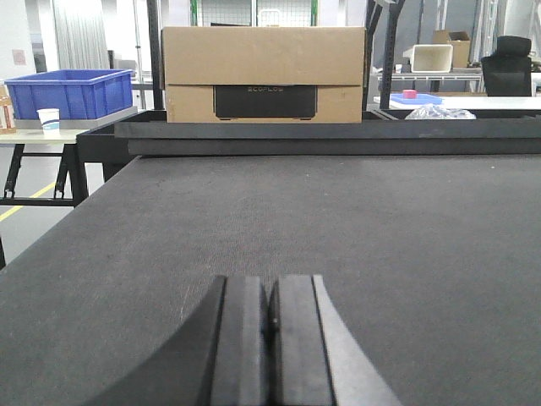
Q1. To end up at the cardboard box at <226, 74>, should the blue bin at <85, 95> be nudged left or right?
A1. right

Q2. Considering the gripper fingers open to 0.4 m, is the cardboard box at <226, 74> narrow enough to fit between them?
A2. Yes

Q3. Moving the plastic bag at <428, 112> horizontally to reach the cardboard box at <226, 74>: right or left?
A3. left

